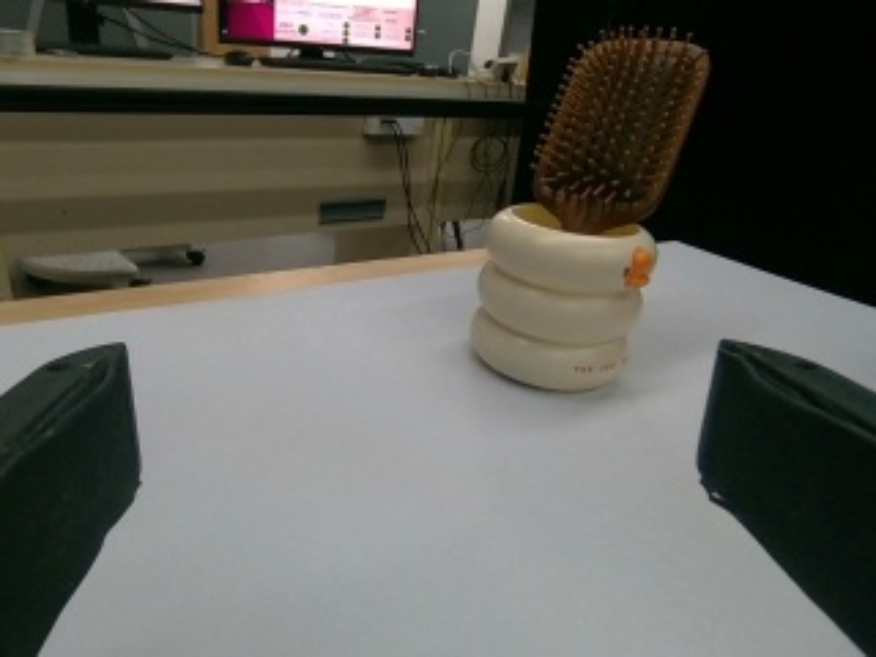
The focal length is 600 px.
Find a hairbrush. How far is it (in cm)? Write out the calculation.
Position in the image: (625, 105)
Edge pixels: (555, 105), (678, 152)
Size in the image = sqrt((678 - 555)^2 + (152 - 105)^2) = 132 px
Physical size ≈ 8.1 cm
Distance = focal length * physical size / size in the image = 600 * 8.1 / 132 = 36.8 cm
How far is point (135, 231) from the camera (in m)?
1.44
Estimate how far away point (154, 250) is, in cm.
225.2
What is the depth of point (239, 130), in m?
1.44
